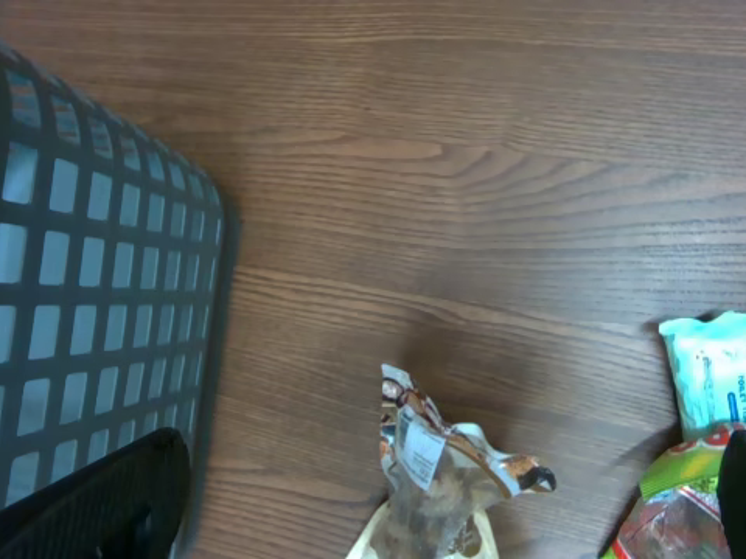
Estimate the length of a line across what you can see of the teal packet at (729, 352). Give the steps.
Real span ~ 7.1 cm
Opposite edges: (725, 313), (736, 421)
Span in the image = sqrt((736 - 725)**2 + (421 - 313)**2) = 109 px
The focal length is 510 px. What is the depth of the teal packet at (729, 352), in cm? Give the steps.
Depth = focal length * real span / span in the image = 510 * 7.1 / 109 = 33.2 cm
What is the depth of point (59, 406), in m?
0.25
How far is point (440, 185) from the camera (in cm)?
40.1
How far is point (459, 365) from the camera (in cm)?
39.1
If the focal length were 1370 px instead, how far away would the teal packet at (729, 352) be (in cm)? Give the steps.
Depth = focal length * real span / span in the image = 1370 * 7.1 / 109 = 89.2 cm
